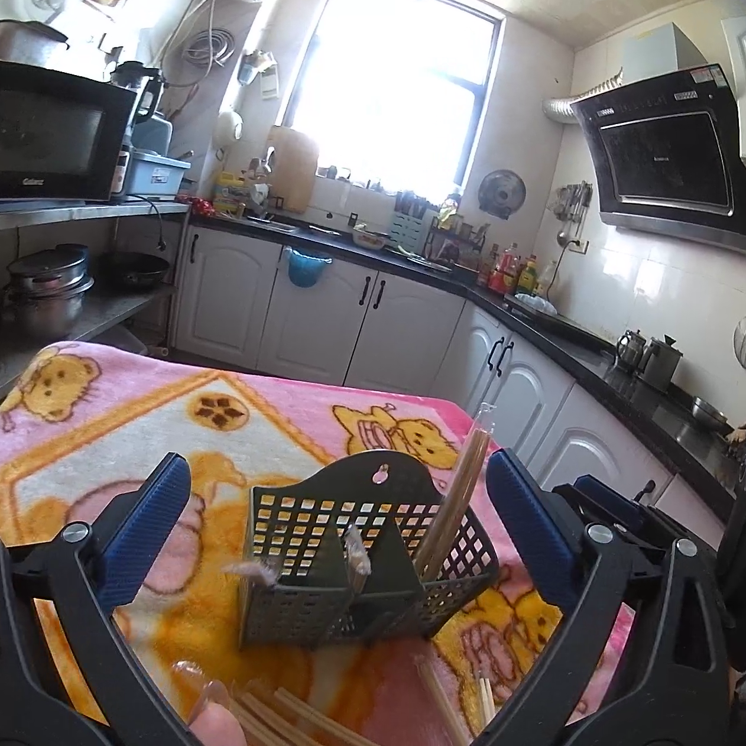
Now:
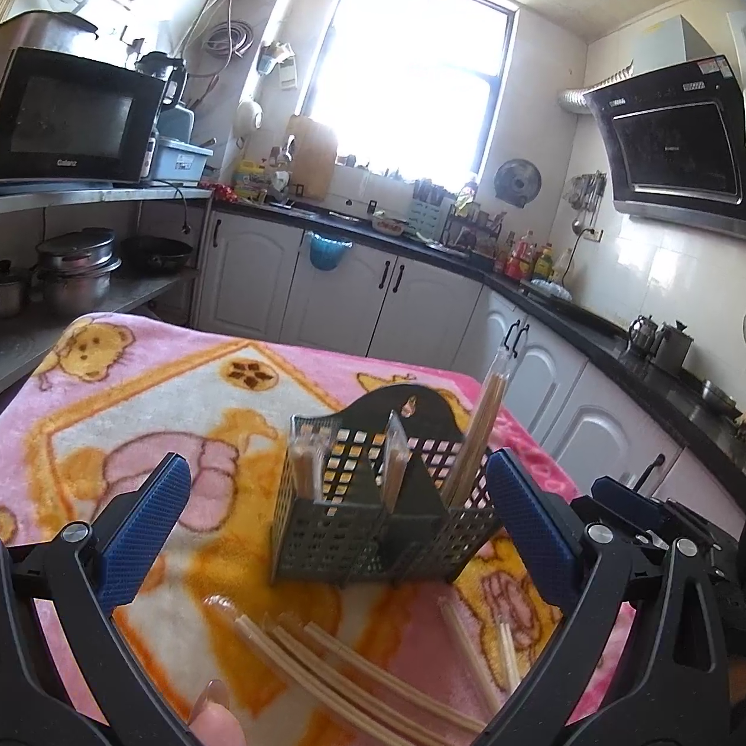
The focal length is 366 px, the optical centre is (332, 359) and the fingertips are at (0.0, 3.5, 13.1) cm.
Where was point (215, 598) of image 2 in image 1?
[182, 663]
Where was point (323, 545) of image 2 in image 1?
[292, 611]
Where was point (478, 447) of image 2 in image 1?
[458, 509]
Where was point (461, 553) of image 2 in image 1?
[439, 614]
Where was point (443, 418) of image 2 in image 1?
[418, 481]
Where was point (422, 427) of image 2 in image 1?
[395, 492]
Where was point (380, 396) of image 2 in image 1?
[348, 463]
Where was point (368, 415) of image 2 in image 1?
[336, 483]
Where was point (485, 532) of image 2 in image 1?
[464, 597]
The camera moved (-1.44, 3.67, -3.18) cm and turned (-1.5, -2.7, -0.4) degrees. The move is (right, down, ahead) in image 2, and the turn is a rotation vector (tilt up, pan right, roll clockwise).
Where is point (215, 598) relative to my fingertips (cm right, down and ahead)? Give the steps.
Match in image 1: (182, 663)
Lens distortion: too large to triangulate
Depth by eye ≈ 22.2 cm
Right of the camera ≈ -8.8 cm
Down from the camera ≈ 18.0 cm
Offset = (right, down, depth) - fingertips = (-8.8, 18.0, 22.2) - (0.0, 3.5, 13.1) = (-8.8, 14.5, 9.1) cm
Would the fingertips close on that exact spot? no
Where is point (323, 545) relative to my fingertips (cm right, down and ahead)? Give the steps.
Match in image 1: (292, 611)
Lens distortion: too large to triangulate
Depth by eye ≈ 23.4 cm
Right of the camera ≈ -0.6 cm
Down from the camera ≈ 13.1 cm
Offset = (right, down, depth) - fingertips = (-0.6, 13.1, 23.4) - (0.0, 3.5, 13.1) = (-0.6, 9.6, 10.3) cm
Would the fingertips close on that exact spot? no
